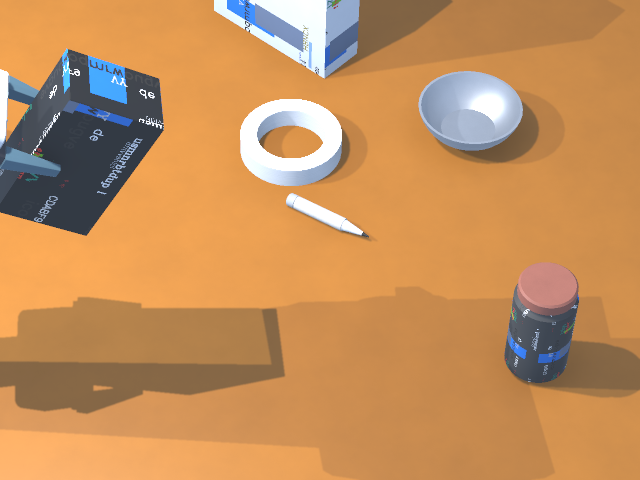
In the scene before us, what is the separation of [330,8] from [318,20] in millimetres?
24

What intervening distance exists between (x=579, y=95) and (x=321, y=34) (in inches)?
12.13

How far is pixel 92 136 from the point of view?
1.580m

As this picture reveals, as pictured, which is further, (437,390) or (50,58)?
(50,58)

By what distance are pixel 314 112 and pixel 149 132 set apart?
45.7 centimetres

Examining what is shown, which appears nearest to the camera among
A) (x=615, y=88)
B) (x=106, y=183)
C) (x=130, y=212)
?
(x=106, y=183)

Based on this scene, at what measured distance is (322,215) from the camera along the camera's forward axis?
1928 mm

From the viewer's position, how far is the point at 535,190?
6.484 feet

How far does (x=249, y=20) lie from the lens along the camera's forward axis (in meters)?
2.124

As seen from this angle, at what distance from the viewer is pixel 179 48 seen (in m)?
2.118

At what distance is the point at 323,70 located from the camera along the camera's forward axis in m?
2.079

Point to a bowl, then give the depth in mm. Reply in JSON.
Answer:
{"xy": [470, 110], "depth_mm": 2052}

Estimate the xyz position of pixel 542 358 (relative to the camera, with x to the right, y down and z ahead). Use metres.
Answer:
(0.218, 0.116, 1.763)

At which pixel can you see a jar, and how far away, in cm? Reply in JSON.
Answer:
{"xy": [541, 322], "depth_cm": 172.2}

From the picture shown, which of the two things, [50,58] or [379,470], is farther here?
[50,58]

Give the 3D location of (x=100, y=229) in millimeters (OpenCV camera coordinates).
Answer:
(-235, -11, 1925)

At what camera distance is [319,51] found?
6.769 ft

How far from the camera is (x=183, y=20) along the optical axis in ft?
7.058

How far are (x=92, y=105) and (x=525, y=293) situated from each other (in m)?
0.458
